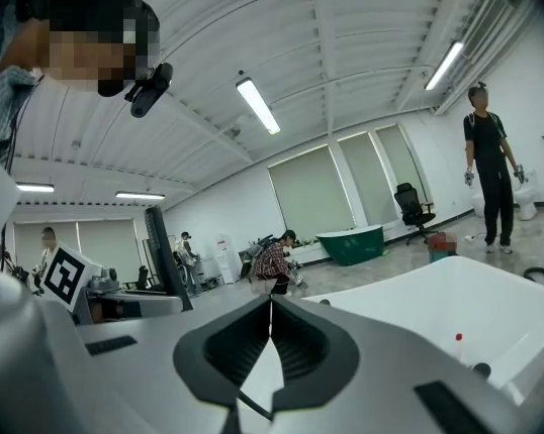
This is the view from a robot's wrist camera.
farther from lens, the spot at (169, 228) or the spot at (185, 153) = spot at (169, 228)
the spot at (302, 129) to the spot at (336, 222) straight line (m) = 2.18
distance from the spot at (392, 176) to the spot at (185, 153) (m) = 4.28
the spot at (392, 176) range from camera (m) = 2.72
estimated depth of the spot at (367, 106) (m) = 2.48
